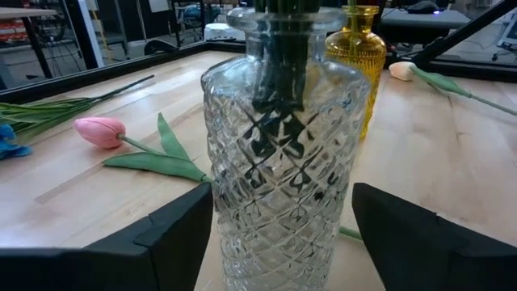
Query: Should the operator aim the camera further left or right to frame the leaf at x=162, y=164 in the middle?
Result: Left.
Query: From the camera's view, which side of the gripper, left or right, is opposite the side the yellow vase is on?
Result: Left.
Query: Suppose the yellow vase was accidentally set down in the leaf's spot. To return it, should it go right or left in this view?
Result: Right.
